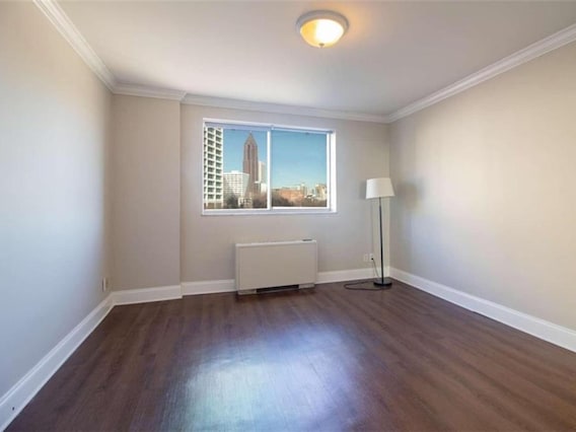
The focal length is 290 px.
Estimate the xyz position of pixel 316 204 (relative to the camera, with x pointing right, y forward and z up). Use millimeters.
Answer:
(439, 4309, 175)

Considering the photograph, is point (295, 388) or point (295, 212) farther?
point (295, 212)

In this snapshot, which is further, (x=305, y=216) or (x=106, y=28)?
(x=305, y=216)

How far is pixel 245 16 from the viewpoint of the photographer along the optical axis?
6.64 ft

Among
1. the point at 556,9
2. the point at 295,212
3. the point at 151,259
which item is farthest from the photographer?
the point at 295,212

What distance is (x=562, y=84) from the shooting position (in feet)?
7.24

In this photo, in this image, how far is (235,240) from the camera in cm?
383

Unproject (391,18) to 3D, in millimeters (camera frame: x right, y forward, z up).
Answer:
(734, 2001, 1387)

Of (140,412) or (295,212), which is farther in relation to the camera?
(295,212)

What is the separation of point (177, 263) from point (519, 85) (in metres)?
3.95

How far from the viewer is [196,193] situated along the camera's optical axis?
12.0 ft

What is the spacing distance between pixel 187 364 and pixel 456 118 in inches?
141

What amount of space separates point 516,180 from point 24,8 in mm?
3794

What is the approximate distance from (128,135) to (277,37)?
209 centimetres

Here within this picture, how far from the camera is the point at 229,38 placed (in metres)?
2.29

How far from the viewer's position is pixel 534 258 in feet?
7.92

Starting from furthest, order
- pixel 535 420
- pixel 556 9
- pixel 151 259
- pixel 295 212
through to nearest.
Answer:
pixel 295 212, pixel 151 259, pixel 556 9, pixel 535 420

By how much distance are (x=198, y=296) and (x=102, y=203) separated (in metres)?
1.48

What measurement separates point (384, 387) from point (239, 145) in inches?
127

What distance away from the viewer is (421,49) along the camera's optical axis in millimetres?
2402

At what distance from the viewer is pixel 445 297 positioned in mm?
3360

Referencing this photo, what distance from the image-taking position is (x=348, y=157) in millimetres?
4273

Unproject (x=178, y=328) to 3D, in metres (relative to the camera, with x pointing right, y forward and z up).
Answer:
(-1.00, 2.70, -1.03)
